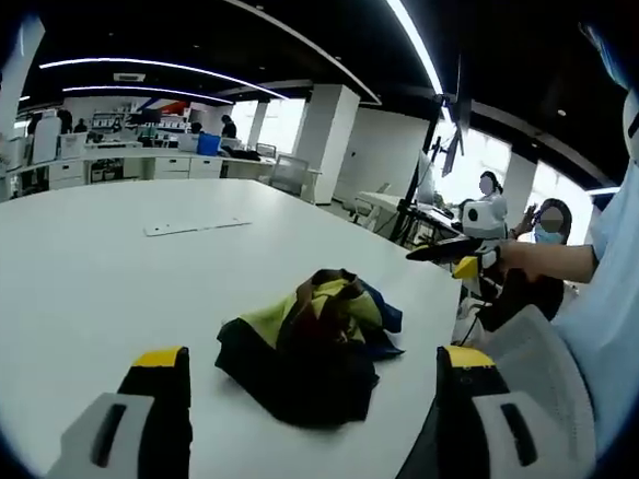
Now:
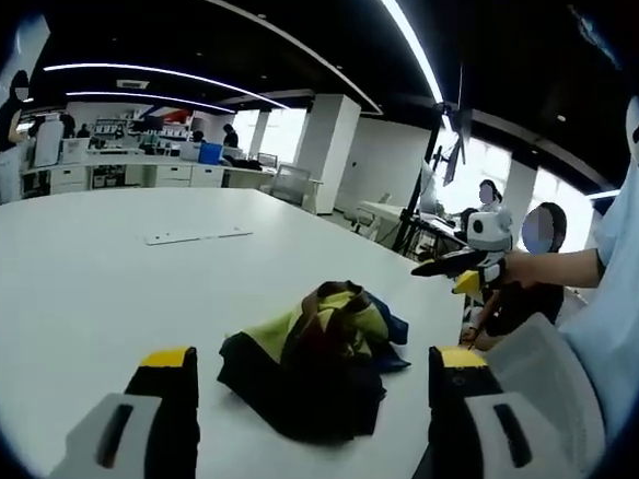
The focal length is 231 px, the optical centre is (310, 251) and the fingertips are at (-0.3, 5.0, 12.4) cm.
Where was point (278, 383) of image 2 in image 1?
[274, 369]
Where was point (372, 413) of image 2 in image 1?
[365, 400]
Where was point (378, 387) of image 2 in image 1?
[370, 374]
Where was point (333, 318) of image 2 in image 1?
[327, 305]
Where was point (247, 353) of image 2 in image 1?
[244, 339]
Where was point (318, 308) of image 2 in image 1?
[313, 296]
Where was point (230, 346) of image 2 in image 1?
[227, 331]
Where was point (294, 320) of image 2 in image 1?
[289, 307]
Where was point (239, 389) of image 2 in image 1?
[236, 375]
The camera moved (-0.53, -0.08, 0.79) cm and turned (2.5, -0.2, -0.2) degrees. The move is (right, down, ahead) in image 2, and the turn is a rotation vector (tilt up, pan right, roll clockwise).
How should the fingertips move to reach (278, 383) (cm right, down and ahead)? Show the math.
In image 1: (274, 369)
Lens distortion: too large to triangulate
Estimated depth ≈ 19.1 cm
Right of the camera ≈ -3.0 cm
Down from the camera ≈ 12.5 cm
From the fingertips = (right, down, depth) − fingertips = (-3.0, 12.5, 19.1) − (-0.3, 5.0, 12.4) = (-2.7, 7.5, 6.7) cm
Is that point where the fingertips would close? no
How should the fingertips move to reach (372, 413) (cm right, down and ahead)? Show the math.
In image 1: (365, 400)
Lens distortion: too large to triangulate
Estimated depth ≈ 19.5 cm
Right of the camera ≈ 6.6 cm
Down from the camera ≈ 17.3 cm
From the fingertips = (right, down, depth) − fingertips = (6.6, 17.3, 19.5) − (-0.3, 5.0, 12.4) = (6.9, 12.3, 7.1) cm
Is that point where the fingertips would close? no
